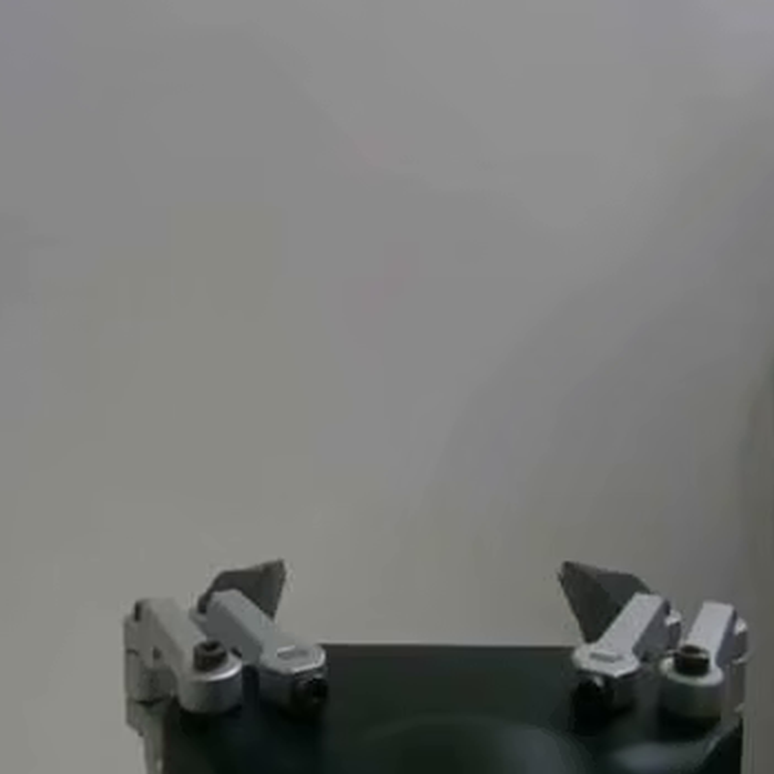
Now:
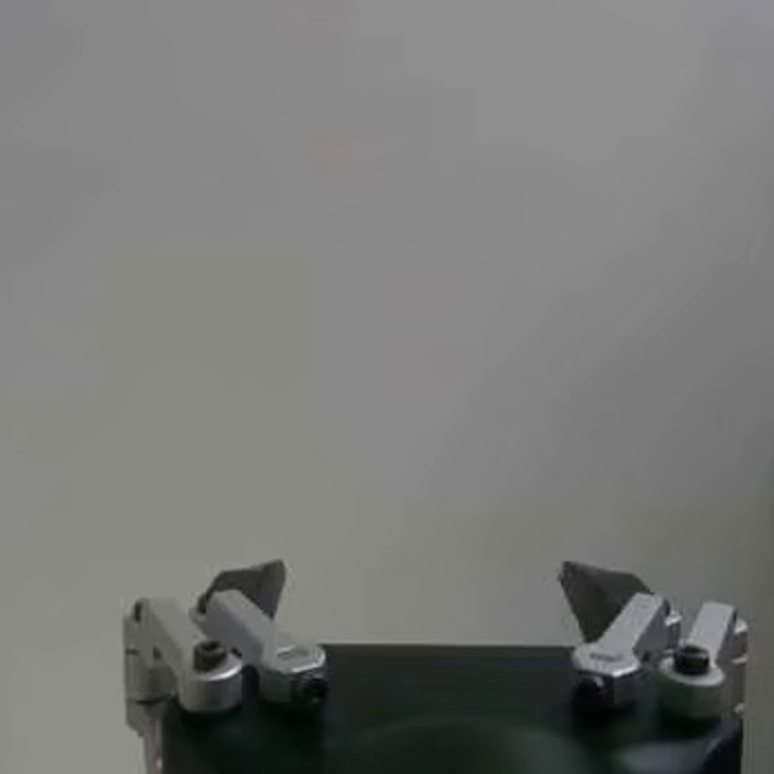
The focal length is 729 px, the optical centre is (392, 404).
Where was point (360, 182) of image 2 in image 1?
[340, 221]
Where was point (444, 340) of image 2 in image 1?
[423, 359]
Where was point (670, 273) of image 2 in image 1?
[628, 291]
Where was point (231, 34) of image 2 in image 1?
[219, 95]
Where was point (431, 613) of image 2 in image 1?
[423, 612]
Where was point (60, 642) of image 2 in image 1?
[79, 651]
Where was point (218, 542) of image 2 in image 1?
[222, 552]
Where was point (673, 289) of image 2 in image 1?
[631, 305]
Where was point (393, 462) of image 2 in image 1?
[381, 473]
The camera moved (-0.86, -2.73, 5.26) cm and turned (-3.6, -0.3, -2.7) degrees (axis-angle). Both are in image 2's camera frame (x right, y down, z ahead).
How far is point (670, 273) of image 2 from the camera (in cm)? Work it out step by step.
In image 1: (628, 291)
Lens distortion: small
Without the rotation = (628, 291) rotated by (3.6, 0.3, 2.7) degrees = (641, 255)
Parallax in x = 641 - 670 = -29 px
Pixels from centre = 641 - 392 = 249 px
Depth = (focal length × move right - pixels from centre × move ahead) / parallax = (729 × (-0.86) - 249 × 5.26) / (-29) = (-626.94 - 1309.74) / (-29) = -1936.68 / (-29) = 66.8 cm
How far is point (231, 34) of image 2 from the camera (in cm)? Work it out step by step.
In image 1: (219, 95)
Lens distortion: small
Without the rotation = (219, 95) rotated by (3.6, 0.3, 2.7) degrees = (234, 32)
Parallax in x = 234 - 231 = 3 px, too small to triangulate
Estimated depth ≈ 58.8 cm
